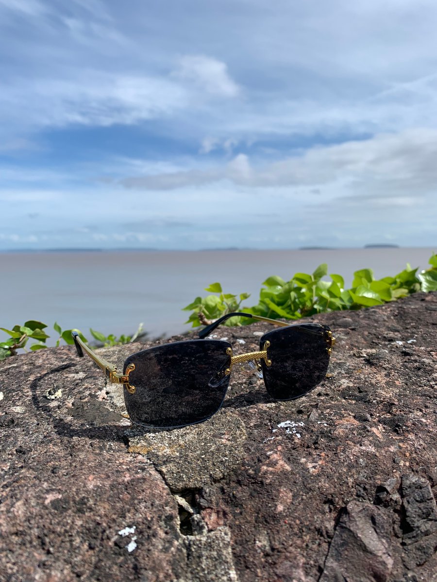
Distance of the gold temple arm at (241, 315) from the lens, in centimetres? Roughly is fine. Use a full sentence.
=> Relative to the camera, the gold temple arm at (241, 315) sits at a depth of 37 cm.
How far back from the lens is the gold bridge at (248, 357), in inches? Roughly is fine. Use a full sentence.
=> From the viewpoint of this photo, the gold bridge at (248, 357) is 13 in away.
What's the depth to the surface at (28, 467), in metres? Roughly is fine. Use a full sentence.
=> The z-distance from the camera to the surface at (28, 467) is 0.24 m.
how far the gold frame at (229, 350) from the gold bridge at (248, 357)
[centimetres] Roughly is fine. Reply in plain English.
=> Straight-line distance, the gold frame at (229, 350) to the gold bridge at (248, 357): 2 cm.
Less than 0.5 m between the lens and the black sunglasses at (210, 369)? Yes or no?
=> yes
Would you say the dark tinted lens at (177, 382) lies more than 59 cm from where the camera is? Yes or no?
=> no
